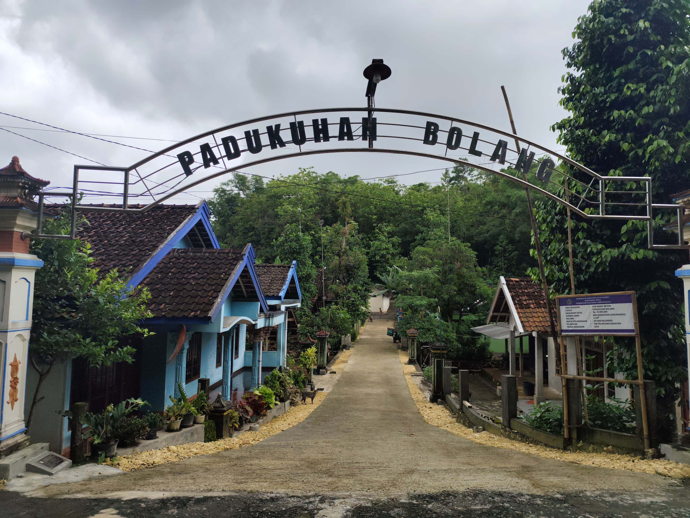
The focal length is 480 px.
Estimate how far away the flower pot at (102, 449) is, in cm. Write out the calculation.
Opposite edges: (90, 449), (116, 448)
Physical span ≈ 35.9 cm
Span in the image = √((116 − 90)² + (449 − 448)²) = 26 px
Distance = focal length × physical span / span in the image = 480 × 35.9 / 26 = 662.8 cm
